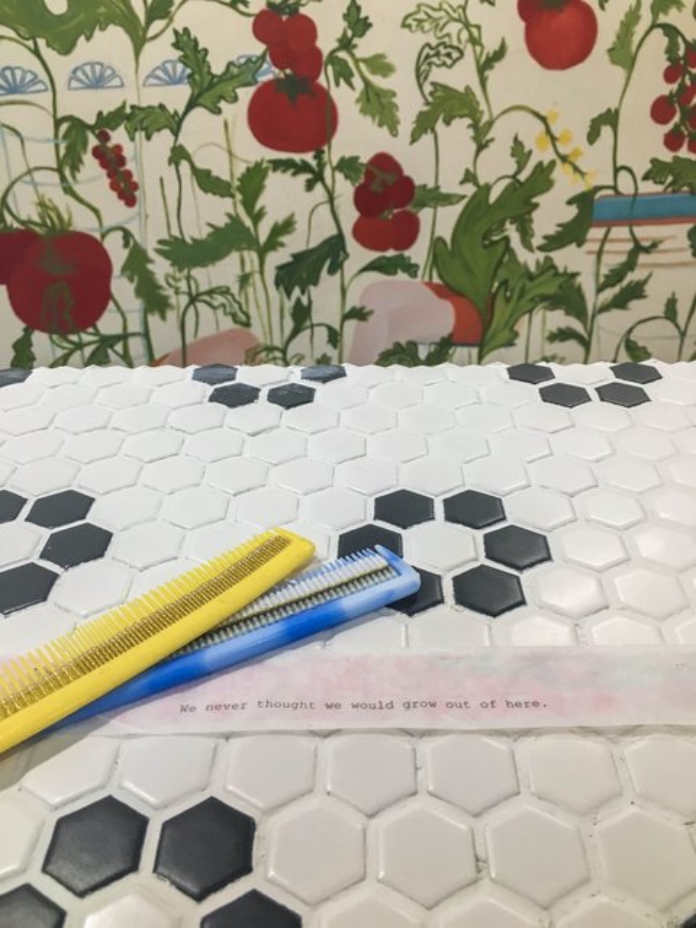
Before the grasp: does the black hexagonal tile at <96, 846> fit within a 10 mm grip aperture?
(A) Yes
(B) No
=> (B)
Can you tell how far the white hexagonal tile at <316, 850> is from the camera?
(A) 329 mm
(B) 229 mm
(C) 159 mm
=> (A)
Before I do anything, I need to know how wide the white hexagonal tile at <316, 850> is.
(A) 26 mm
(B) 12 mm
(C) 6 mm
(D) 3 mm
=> (A)
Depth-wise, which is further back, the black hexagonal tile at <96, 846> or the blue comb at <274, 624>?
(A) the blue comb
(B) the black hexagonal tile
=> (A)
